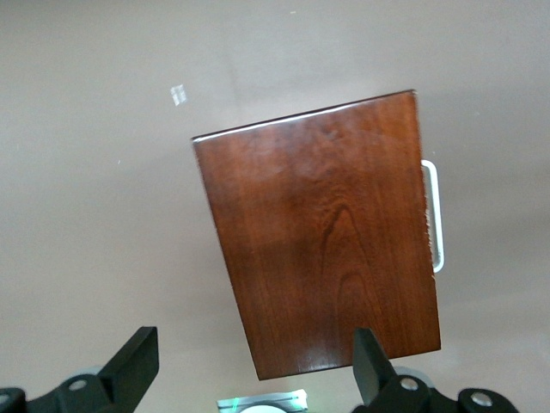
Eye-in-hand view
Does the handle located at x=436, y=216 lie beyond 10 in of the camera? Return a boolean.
true
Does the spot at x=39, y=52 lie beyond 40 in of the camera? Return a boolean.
false
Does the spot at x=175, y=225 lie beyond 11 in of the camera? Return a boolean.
true
